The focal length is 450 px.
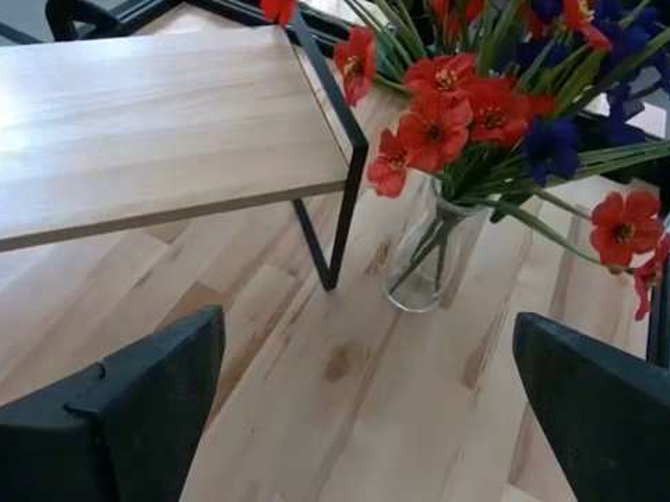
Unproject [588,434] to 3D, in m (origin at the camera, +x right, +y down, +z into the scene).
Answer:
(0.045, 0.033, 0.080)

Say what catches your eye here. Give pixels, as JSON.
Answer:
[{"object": "vase", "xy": [423, 265]}]

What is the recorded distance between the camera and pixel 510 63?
0.857 ft

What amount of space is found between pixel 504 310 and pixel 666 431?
39.3 cm

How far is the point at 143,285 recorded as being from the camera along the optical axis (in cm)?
40.9

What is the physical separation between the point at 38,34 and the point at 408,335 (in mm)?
2400

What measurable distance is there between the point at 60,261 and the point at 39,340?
0.259 feet

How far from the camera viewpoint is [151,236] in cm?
44.2

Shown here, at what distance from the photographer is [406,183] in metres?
0.519

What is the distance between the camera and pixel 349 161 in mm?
295

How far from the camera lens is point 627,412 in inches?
2.77

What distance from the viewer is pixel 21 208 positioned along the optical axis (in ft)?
0.868

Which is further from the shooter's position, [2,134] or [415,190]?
[415,190]

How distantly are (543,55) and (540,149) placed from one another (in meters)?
0.051

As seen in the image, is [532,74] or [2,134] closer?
[532,74]

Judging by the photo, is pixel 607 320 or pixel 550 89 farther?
pixel 607 320

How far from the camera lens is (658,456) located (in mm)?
65

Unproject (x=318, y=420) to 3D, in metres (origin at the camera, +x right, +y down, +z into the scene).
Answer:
(-0.013, 0.135, 0.358)
